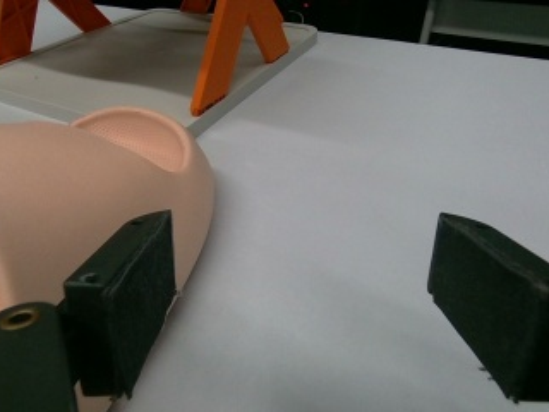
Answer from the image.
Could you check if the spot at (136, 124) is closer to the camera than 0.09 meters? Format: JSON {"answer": false}
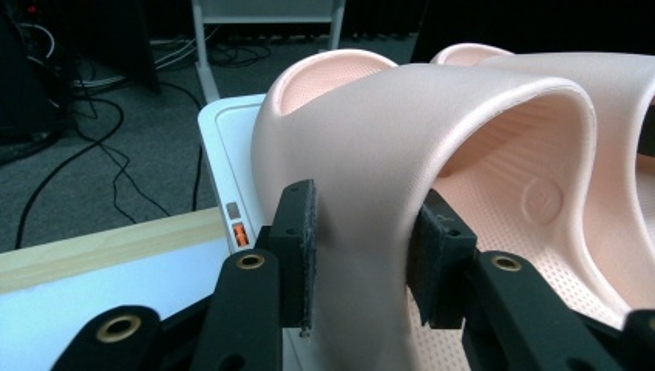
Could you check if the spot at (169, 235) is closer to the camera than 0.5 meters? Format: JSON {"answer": true}
